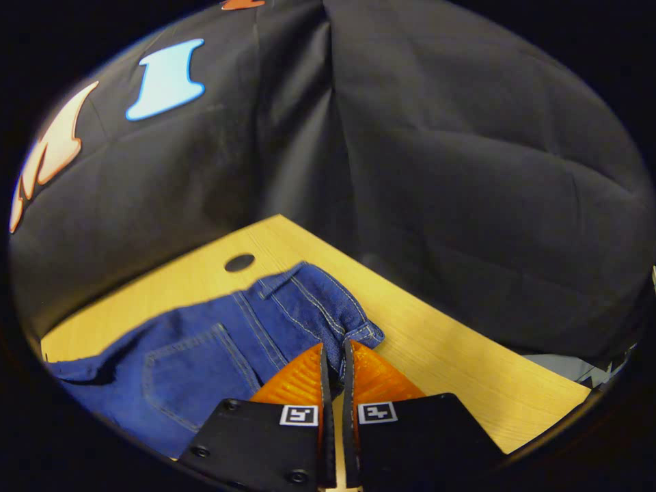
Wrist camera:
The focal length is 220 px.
Q1. Distance of the bare pale wooden counter at 459,361 from the lens?
Options: 15 cm | 26 cm
A1. 15 cm

Q2. Distance of the surface at 166,339 from the lens?
Options: 31 cm | 16 cm
A2. 16 cm

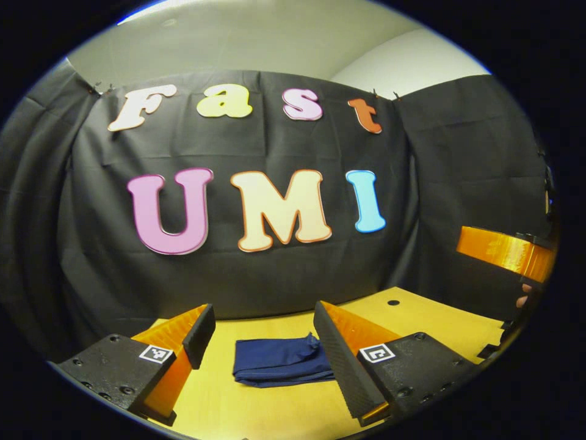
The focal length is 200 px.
Q3. Distance of the surface at 329,264 from the lens?
Options: 145 cm | 73 cm | 287 cm
A3. 73 cm

Q4. Distance of the folded jeans at 281,361 from the lens?
Options: 40 cm | 88 cm | 423 cm | 193 cm
A4. 40 cm

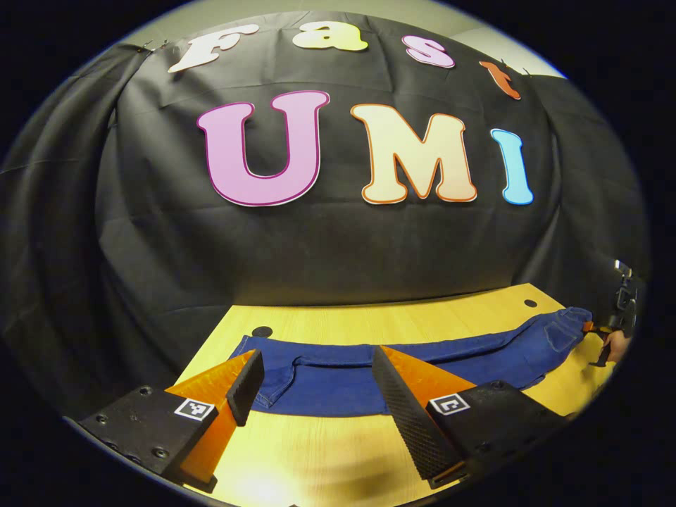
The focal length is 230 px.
Q5. Distance of the surface at 307,202 from the lens?
Options: 77 cm | 50 cm | 33 cm
A5. 50 cm

Q6. Distance of the surface at 382,123 from the lens?
Options: 13 cm | 45 cm | 7 cm | 25 cm
A6. 45 cm

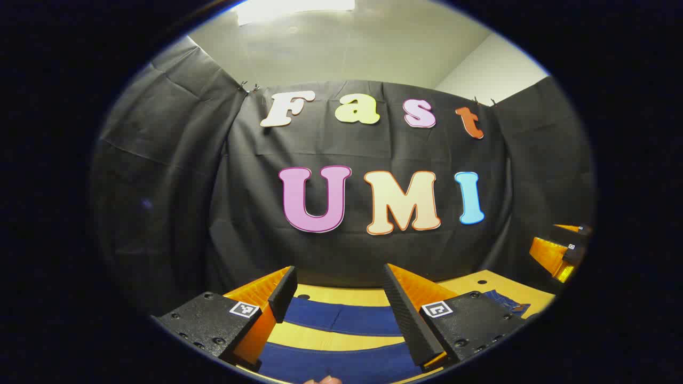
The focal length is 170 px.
Q7. Distance of the surface at 476,224 from the lens?
Options: 35 cm | 68 cm | 132 cm
A7. 68 cm

Q8. Distance of the jeans at 341,319 from the lens?
Options: 44 cm | 66 cm | 29 cm | 99 cm
A8. 44 cm

